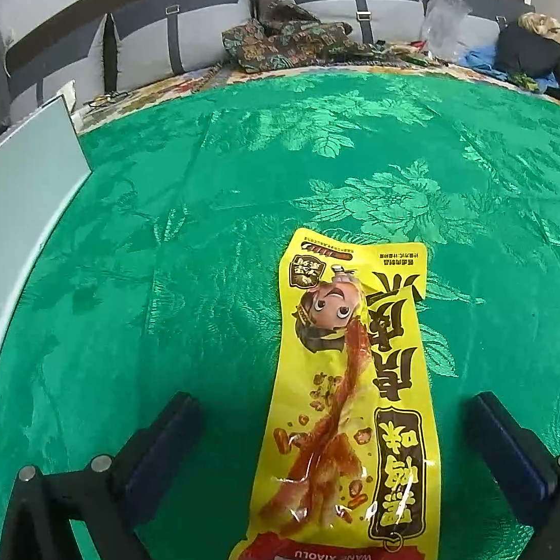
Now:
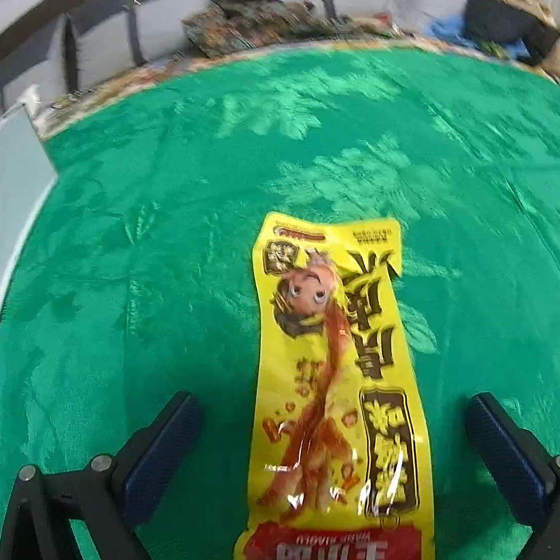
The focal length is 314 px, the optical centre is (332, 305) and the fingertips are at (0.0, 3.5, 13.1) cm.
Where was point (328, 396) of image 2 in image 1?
[343, 412]
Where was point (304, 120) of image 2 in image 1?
[337, 140]
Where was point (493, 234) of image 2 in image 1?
[517, 263]
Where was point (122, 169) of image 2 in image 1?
[155, 172]
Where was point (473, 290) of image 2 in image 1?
[494, 318]
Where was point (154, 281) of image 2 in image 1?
[177, 283]
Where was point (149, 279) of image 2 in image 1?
[173, 281]
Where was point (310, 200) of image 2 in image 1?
[340, 219]
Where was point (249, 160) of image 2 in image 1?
[281, 175]
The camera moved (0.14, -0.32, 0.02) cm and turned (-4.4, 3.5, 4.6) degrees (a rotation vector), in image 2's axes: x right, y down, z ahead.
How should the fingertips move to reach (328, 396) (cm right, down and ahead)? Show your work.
Match in image 1: (343, 412)
Lens distortion: too large to triangulate
Estimated depth ≈ 11.3 cm
Right of the camera = (x - centre x) · depth / focal length = (328 - 332) · 11.3 / 314 = -0.1 cm
Down from the camera = (y - centre y) · depth / focal length = (396 - 305) · 11.3 / 314 = 3.3 cm
Offset = (right, down, depth) - fingertips = (-0.1, 3.3, 11.3) - (0.0, 3.5, 13.1) = (-0.1, -0.2, -1.8) cm
Would closing now pinch that exact spot? yes
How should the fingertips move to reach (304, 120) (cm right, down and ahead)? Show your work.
Match in image 1: (337, 140)
Lens distortion: too large to triangulate
Estimated depth ≈ 22.3 cm
Right of the camera ≈ -2.3 cm
Down from the camera ≈ -15.0 cm
Offset = (right, down, depth) - fingertips = (-2.3, -15.0, 22.3) - (0.0, 3.5, 13.1) = (-2.3, -18.5, 9.2) cm
Would closing now pinch that exact spot? no
